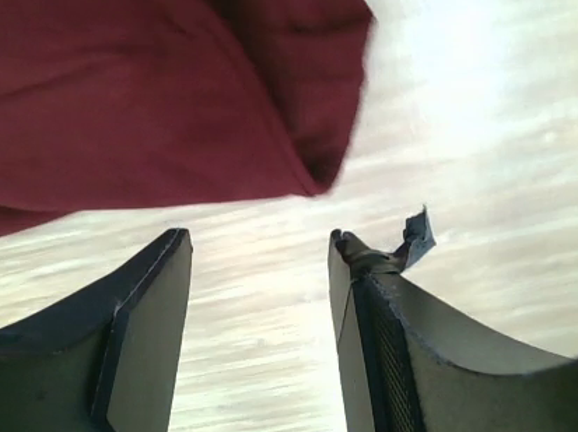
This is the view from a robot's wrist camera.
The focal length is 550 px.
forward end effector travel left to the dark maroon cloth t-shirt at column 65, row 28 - 9 cm
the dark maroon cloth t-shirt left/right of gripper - left
